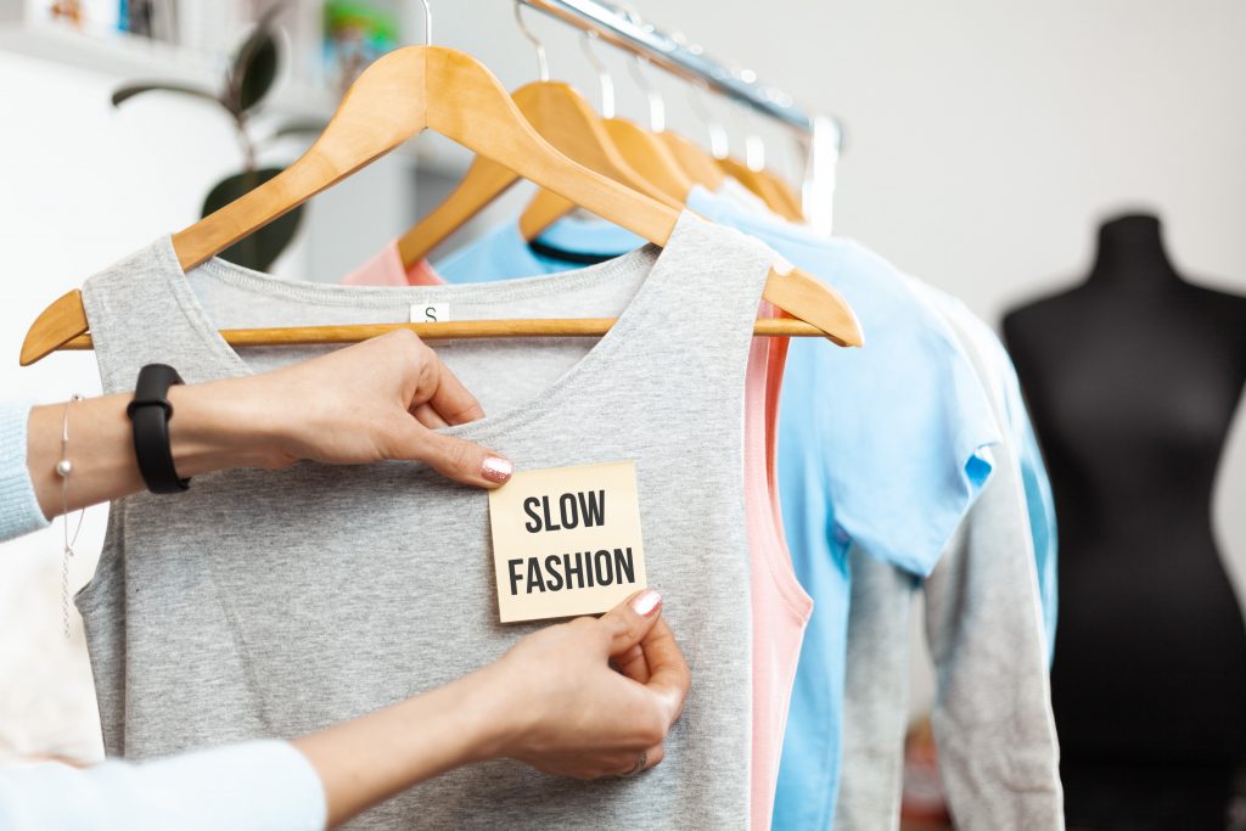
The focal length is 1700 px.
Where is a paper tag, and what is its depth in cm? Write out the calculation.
Position in the image: (566, 540)
Edges: (500, 612), (634, 462)
Apparent size = sqrt((634 - 500)^2 + (612 - 462)^2) = 201 px
Physical size ≈ 10.4 cm
Distance from the camera = focal length * physical size / apparent size = 1700 * 10.4 / 201 = 88.0 cm
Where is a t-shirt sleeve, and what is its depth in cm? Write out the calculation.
Position in the image: (897, 419)
Edges: (870, 252), (922, 573)
Apparent size = sqrt((922 - 870)^2 + (573 - 252)^2) = 325 px
Physical size ≈ 19.7 cm
Distance from the camera = focal length * physical size / apparent size = 1700 * 19.7 / 325 = 103.0 cm
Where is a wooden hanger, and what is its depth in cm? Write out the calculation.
Position in the image: (464, 121)
Edges: (40, 314), (837, 296)
Apparent size = sqrt((837 - 40)^2 + (314 - 296)^2) = 797 px
Physical size ≈ 42.9 cm
Distance from the camera = focal length * physical size / apparent size = 1700 * 42.9 / 797 = 91.5 cm
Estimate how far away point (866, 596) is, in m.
1.110
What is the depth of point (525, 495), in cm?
88.1
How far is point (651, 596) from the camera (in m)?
0.871
